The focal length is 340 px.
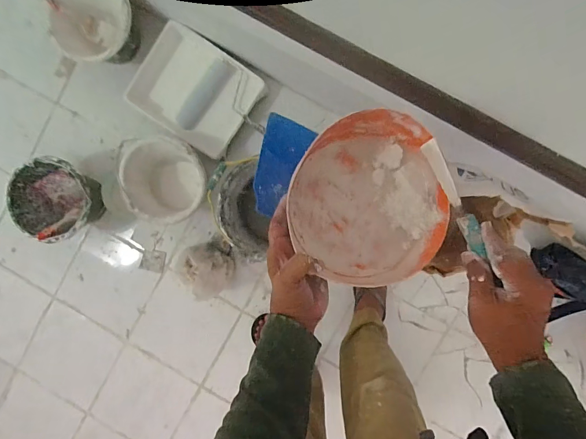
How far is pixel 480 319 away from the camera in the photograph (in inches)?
13.82

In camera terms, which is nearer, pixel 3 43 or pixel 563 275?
pixel 563 275

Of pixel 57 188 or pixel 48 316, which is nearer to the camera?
pixel 57 188

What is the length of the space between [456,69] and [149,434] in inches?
56.67

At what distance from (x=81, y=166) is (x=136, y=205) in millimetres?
278

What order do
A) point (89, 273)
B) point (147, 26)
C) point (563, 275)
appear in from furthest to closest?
1. point (89, 273)
2. point (147, 26)
3. point (563, 275)

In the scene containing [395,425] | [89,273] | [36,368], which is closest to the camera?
[395,425]

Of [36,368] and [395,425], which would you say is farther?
[36,368]

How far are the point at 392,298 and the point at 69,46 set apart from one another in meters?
1.204

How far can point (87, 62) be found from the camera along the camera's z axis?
97.0 centimetres

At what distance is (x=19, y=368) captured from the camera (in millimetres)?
1195

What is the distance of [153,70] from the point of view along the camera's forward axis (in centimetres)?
102.1

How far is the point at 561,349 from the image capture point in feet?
3.388

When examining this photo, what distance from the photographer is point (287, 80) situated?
1.040 meters

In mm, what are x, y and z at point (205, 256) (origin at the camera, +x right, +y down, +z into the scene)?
(-269, 112, 1028)

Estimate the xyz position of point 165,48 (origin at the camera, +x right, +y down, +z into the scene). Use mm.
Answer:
(-384, -513, 1007)

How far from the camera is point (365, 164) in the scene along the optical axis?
450 millimetres

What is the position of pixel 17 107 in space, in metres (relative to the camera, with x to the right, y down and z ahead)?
(-0.871, -0.356, 1.062)

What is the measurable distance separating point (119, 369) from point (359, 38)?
49.74 inches

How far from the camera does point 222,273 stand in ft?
3.377

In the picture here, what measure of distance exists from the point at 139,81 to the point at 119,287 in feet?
2.182

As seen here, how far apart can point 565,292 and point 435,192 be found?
74.0 centimetres

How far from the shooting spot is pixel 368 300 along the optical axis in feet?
3.315
